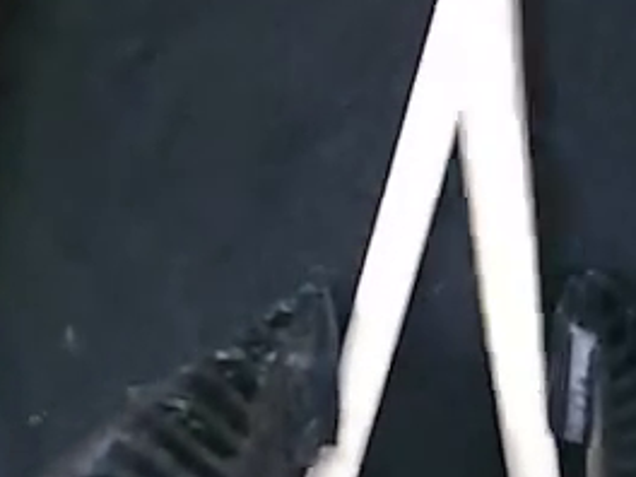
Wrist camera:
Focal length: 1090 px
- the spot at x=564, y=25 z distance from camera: 11.7 centimeters
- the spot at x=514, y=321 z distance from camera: 13.0 centimeters
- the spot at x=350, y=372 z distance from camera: 13.5 centimeters
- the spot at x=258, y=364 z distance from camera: 11.9 centimeters
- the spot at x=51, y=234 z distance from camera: 13.0 centimeters
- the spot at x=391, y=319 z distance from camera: 13.2 centimeters
